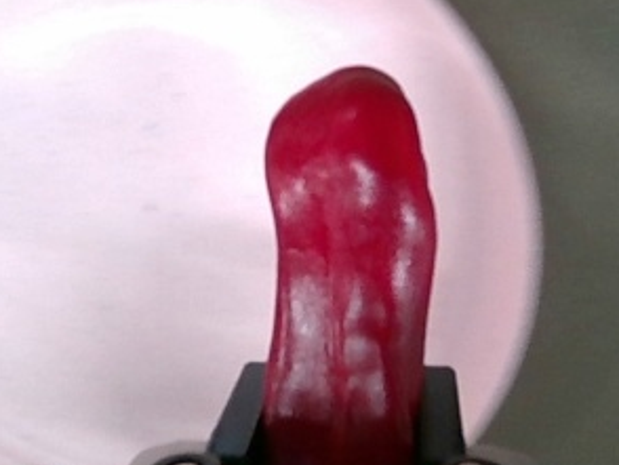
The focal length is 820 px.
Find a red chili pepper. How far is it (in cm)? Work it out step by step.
Position in the image: (346, 179)
Edge pixels: (273, 348), (422, 352)
Apparent size = √((422 − 273)² + (352 − 348)²) = 149 px
Physical size ≈ 2.4 cm
Depth = focal length × physical size / apparent size = 820 × 2.4 / 149 = 13.2 cm
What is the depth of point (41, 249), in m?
0.225
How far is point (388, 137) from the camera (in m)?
0.128
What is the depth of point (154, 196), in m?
0.221
